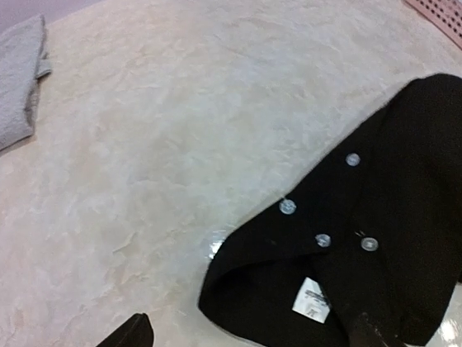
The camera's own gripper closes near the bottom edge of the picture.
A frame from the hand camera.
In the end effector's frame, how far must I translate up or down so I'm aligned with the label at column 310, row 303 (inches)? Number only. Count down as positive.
2.8
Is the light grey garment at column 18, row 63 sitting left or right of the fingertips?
left
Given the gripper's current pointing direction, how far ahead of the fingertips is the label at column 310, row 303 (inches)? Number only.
3.0
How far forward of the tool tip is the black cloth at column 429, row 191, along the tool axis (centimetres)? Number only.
12.3
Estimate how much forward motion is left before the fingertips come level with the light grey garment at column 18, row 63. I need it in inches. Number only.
10.4
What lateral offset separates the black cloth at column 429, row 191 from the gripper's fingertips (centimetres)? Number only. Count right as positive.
15.0
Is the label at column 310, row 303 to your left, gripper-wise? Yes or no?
No
